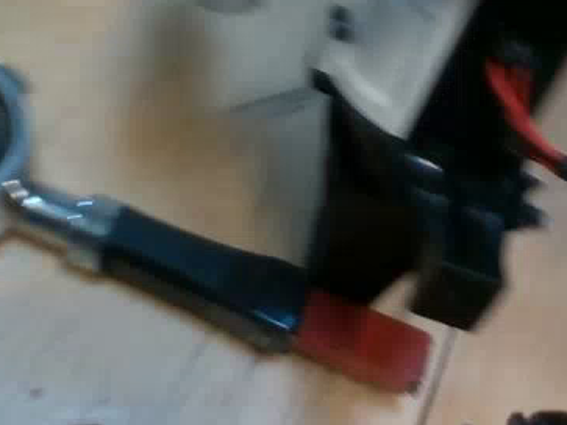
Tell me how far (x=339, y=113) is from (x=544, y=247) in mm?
162

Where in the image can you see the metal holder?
[94,232]

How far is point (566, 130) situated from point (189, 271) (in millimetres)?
197

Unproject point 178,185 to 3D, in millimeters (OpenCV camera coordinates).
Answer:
(-40, -10, 362)

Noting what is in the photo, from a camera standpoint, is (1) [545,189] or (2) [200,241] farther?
(1) [545,189]

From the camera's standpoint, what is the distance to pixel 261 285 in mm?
322

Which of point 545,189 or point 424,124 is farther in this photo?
point 545,189

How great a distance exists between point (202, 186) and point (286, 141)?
4.3cm

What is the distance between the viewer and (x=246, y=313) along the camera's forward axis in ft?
1.042

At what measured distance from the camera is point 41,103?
366 millimetres

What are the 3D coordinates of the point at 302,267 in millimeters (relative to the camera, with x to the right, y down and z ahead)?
(7, 20, 337)

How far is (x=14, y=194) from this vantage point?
12.42 inches

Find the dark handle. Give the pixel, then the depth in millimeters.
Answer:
(194,272), 320 millimeters

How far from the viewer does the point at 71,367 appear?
1.035ft

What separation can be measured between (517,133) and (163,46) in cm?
19.0

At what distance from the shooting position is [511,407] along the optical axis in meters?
0.348

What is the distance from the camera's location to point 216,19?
0.408 m

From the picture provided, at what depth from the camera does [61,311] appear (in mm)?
325

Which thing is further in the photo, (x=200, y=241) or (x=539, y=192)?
(x=539, y=192)
